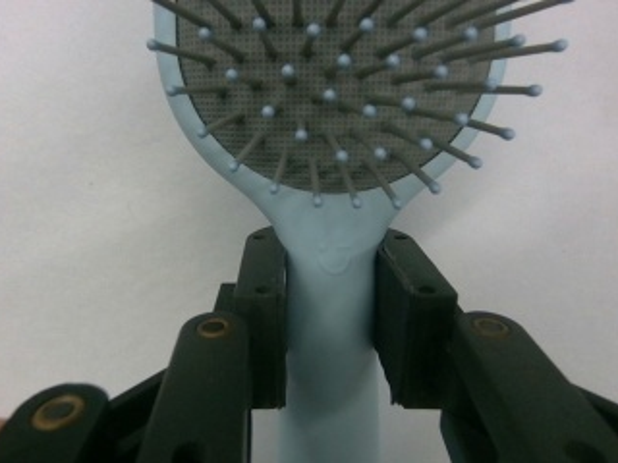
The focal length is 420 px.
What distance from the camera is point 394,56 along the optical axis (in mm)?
73

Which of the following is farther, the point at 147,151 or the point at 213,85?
the point at 147,151

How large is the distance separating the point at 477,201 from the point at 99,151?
0.14 meters

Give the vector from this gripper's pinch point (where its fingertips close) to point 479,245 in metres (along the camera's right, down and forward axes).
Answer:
(0.054, -0.003, 0.032)

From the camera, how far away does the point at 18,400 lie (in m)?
0.14

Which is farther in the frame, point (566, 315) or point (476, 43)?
point (566, 315)

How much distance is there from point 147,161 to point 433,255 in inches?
4.15

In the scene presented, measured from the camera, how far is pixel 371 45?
75 millimetres

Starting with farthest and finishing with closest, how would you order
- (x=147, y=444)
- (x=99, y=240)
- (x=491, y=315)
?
(x=99, y=240) → (x=491, y=315) → (x=147, y=444)

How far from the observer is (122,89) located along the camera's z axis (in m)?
0.15

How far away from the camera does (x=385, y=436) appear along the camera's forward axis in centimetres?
14.2

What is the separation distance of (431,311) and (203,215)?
0.10 meters

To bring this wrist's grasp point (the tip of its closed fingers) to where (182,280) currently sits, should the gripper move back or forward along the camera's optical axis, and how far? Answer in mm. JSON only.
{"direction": "forward", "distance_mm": 30}

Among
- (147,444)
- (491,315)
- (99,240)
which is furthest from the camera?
(99,240)

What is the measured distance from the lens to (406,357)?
76 mm

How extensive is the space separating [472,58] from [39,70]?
0.15 m

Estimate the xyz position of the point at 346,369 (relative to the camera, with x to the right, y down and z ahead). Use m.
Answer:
(0.008, 0.030, 0.090)

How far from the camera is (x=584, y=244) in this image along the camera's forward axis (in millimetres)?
146

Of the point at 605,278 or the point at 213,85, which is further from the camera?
the point at 605,278

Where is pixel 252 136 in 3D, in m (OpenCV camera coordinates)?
(-0.011, -0.018, 0.080)

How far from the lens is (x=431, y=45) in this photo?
0.07 metres

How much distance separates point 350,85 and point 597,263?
0.12 m

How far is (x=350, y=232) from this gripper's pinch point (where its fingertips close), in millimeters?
29

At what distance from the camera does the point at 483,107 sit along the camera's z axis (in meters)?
0.08

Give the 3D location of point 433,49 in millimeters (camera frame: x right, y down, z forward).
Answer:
(21, -31, 73)

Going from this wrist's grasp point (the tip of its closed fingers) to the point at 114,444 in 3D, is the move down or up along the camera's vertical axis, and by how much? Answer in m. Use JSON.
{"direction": "down", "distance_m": 0.023}

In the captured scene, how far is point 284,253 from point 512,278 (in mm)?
94
